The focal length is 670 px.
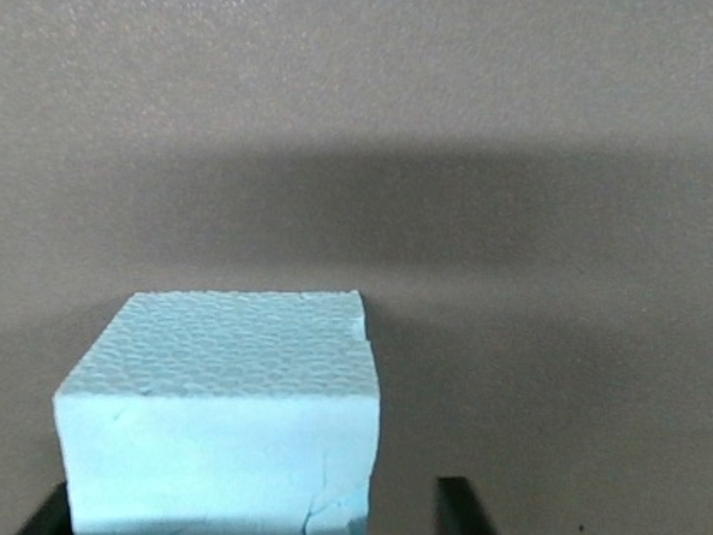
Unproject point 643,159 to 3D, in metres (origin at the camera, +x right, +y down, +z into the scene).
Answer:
(0.068, -0.026, 0.163)

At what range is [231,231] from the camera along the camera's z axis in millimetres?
162

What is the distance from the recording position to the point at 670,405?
0.593 feet

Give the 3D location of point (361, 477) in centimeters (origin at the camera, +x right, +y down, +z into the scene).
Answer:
(0.1, 3.6, 11.5)

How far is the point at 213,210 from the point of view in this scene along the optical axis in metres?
0.16

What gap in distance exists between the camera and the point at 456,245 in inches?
6.53

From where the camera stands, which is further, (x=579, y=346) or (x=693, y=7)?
(x=579, y=346)

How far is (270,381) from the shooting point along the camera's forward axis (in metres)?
0.12

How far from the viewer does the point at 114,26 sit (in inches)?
5.83

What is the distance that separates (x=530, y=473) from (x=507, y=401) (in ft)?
0.08

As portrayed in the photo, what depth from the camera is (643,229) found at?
0.17 meters

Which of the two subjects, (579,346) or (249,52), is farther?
(579,346)

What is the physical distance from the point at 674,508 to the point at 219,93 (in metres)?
0.17

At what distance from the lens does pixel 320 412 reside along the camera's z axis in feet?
0.37

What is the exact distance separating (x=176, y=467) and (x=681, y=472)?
142mm

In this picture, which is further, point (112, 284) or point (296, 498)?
point (112, 284)

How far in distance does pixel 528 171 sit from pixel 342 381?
0.248 feet

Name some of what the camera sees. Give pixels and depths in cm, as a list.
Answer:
- block (219, 461): 11.3 cm
